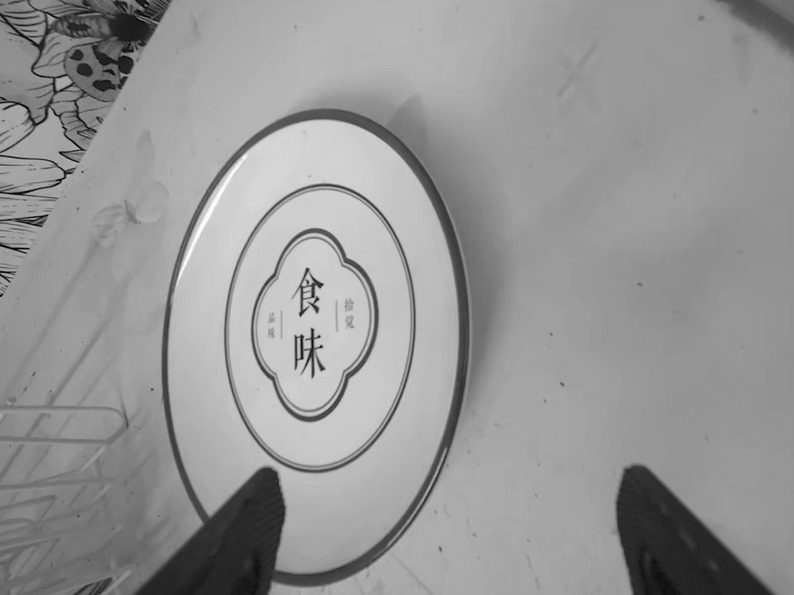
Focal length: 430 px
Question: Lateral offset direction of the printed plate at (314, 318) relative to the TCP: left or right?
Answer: left

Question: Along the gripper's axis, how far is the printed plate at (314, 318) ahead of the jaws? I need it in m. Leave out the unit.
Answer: 0.12

